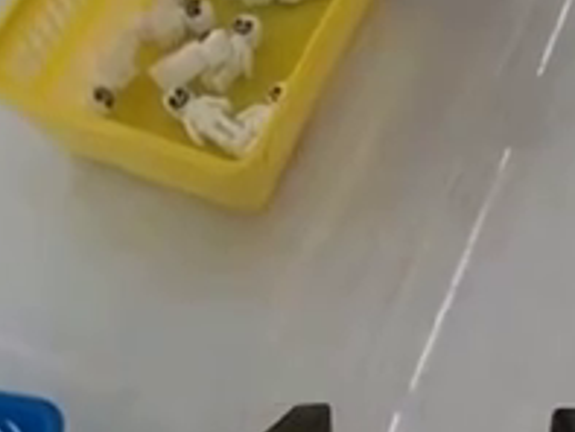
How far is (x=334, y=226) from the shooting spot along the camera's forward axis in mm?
353

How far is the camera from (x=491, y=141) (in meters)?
0.362

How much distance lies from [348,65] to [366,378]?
0.134 metres

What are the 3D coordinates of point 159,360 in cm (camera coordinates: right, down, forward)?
(-4.5, 5.2, 33.6)

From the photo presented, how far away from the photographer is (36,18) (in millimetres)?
359

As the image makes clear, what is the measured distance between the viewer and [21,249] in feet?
1.202

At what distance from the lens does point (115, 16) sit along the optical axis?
0.395m

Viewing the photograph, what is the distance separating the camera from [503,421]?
12.15 inches

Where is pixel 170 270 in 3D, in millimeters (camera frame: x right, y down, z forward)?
(-42, 21, 354)

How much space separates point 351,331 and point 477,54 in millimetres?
129

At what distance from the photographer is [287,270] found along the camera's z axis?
347 millimetres

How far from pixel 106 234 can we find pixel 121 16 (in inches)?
3.69

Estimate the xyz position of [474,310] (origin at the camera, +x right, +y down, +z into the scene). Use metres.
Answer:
(0.067, 0.034, 0.330)

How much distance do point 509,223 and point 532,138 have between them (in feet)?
0.126

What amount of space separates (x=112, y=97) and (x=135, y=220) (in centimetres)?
5.3

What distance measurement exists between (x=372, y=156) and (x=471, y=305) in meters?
0.072

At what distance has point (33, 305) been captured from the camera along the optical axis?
354mm

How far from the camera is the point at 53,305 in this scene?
1.157 feet
